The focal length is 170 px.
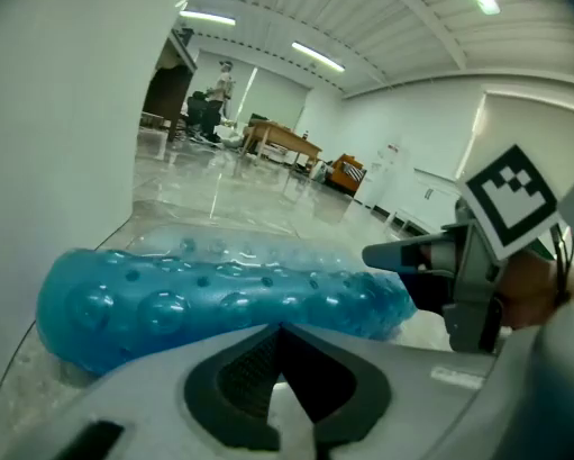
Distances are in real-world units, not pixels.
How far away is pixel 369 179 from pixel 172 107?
2870 mm

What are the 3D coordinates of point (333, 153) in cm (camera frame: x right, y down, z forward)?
(125.6, -208.7, 448.7)

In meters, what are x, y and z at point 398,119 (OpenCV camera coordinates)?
(2.111, -2.114, 2.715)

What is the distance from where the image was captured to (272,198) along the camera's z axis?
656 mm

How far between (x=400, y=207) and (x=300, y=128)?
3.846 metres

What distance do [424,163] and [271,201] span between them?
2.854 metres

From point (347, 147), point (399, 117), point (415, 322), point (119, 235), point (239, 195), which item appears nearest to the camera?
point (119, 235)

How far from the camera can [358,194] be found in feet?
9.525

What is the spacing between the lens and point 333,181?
324.6 cm

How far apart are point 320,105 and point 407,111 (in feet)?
8.635

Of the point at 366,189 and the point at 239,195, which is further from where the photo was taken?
the point at 366,189

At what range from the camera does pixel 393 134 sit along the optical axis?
2788 millimetres

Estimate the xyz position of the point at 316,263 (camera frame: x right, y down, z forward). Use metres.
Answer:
(0.055, 0.062, 0.315)

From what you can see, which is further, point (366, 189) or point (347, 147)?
point (347, 147)

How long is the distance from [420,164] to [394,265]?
308.0 cm

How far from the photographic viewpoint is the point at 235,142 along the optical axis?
3839 mm

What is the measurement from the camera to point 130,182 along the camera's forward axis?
0.673ft

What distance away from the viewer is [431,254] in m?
0.121

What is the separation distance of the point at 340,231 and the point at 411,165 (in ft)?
9.047

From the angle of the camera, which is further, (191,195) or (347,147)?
(347,147)

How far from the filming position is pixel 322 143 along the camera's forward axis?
15.431 feet

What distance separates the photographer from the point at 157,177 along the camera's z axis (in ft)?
1.383

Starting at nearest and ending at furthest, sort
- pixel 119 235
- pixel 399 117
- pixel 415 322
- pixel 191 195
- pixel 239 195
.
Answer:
pixel 119 235 < pixel 415 322 < pixel 191 195 < pixel 239 195 < pixel 399 117
